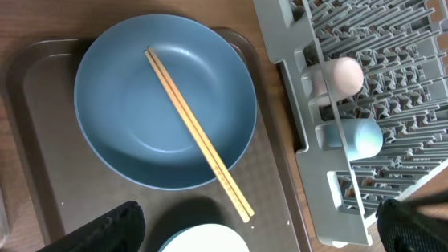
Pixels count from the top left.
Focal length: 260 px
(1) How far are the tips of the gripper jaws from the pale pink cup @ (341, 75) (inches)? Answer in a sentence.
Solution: From the end effector fingertips to the pale pink cup @ (341, 75) it is 12.3 inches.
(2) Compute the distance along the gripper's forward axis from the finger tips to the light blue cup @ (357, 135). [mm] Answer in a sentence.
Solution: Moving straight along its axis, the tool tip reaches the level of the light blue cup @ (357, 135) after 256 millimeters.
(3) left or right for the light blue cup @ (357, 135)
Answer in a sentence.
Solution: Measured against the claw, the light blue cup @ (357, 135) lies right.
